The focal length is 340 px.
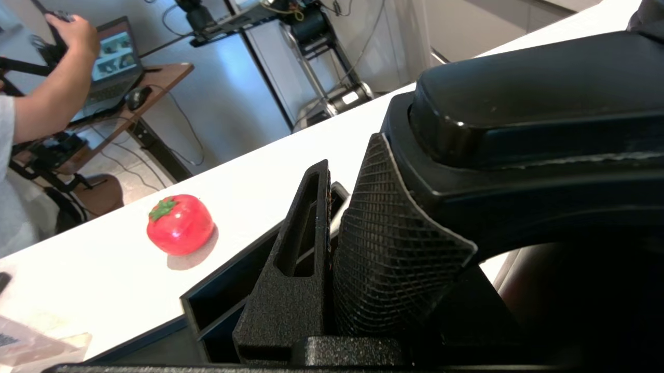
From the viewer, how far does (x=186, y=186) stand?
0.530 meters

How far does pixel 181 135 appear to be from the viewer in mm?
1555

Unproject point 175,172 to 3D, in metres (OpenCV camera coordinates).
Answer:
(-0.646, -0.079, 1.394)

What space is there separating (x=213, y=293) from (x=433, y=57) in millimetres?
1298

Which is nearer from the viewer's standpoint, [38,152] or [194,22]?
[38,152]

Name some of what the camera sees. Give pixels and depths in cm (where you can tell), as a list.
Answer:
- red toy tomato (179, 225): 40.0 cm
- kettle handle (519, 129)

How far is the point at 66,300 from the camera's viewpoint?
0.454m

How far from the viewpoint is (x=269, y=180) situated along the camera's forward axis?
0.481m

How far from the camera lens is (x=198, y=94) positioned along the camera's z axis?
1541 mm

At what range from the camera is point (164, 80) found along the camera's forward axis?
42.73 inches

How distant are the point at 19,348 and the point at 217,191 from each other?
27.6 cm

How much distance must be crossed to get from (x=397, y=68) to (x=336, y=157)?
129.8 cm

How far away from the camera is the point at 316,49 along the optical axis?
1260mm

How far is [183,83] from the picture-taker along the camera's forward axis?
4.836ft

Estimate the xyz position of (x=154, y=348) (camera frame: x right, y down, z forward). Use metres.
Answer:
(-0.186, 0.165, 0.352)

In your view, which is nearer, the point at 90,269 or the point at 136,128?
the point at 90,269

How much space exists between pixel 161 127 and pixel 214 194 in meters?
1.152
